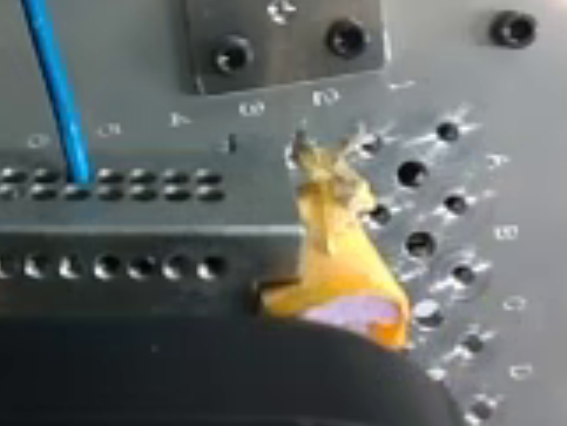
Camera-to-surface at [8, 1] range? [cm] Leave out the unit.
27.9

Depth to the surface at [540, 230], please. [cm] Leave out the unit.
30.4

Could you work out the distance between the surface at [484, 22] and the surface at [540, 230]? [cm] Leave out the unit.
5.9

